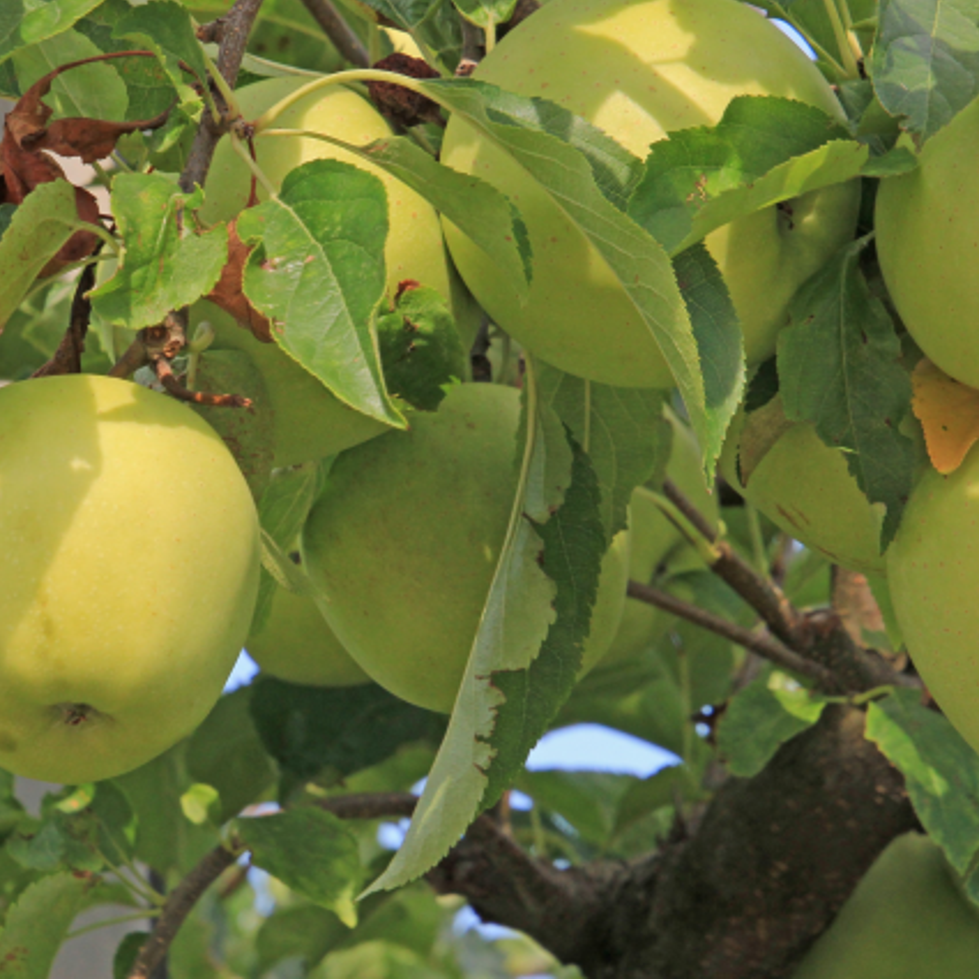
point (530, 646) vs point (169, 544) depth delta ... 0.061 m
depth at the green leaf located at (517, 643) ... 0.450 m
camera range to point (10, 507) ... 0.384 m
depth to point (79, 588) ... 0.384 m
